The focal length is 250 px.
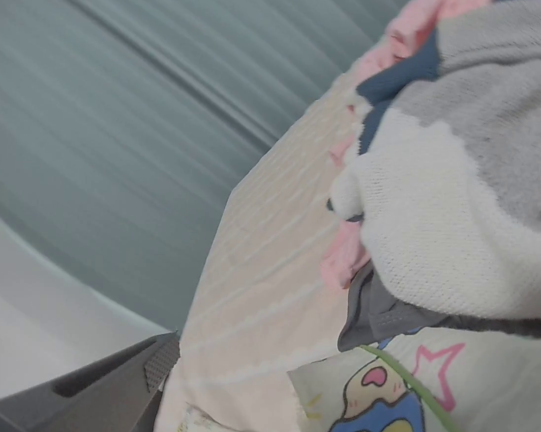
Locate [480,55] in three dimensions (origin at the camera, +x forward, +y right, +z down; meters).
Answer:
(0.101, 0.120, -0.093)

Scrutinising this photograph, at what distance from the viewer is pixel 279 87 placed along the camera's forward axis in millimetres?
979

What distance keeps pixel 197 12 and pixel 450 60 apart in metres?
1.078

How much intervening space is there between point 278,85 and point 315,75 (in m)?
0.161

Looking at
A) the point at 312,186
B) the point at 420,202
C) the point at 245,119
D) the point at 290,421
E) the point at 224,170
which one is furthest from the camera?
the point at 224,170

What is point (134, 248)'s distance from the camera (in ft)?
4.763

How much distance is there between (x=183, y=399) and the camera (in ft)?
1.209

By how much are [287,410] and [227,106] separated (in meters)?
1.041

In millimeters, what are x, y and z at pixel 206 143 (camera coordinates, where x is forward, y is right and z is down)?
(1125, -296, -331)

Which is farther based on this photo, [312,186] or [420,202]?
[312,186]

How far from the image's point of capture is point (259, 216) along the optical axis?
579 mm

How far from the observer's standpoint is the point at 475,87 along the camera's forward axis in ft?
0.338

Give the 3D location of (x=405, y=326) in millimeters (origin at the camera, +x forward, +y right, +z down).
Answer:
(125, 74, 63)

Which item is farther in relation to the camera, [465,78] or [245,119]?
[245,119]

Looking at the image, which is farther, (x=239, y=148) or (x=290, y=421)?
(x=239, y=148)

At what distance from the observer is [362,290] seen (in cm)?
18.8

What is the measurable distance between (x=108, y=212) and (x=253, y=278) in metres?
1.278

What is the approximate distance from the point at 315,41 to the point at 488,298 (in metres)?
1.084

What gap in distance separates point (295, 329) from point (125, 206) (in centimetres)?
135.2

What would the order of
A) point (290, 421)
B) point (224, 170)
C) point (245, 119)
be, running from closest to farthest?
point (290, 421) < point (245, 119) < point (224, 170)

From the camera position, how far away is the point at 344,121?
48.8cm

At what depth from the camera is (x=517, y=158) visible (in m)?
0.070

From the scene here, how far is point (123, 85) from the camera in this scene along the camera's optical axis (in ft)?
3.207
